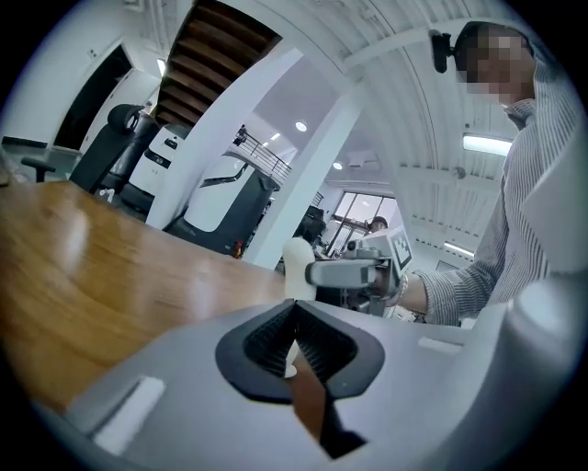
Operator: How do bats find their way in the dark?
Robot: Many bats use echolocation, listening for the echoes of their calls.
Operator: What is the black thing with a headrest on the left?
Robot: An office chair
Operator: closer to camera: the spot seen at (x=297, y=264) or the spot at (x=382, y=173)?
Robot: The spot seen at (x=297, y=264).
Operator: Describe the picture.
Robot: A wide-angle view from a gripper over a wooden table shows a person in a shirt holding a device in a bright, white-ceilinged office.
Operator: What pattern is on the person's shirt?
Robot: Stripes
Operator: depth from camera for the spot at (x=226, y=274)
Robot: 40 cm.
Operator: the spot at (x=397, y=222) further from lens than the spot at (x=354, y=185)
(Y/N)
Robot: N.
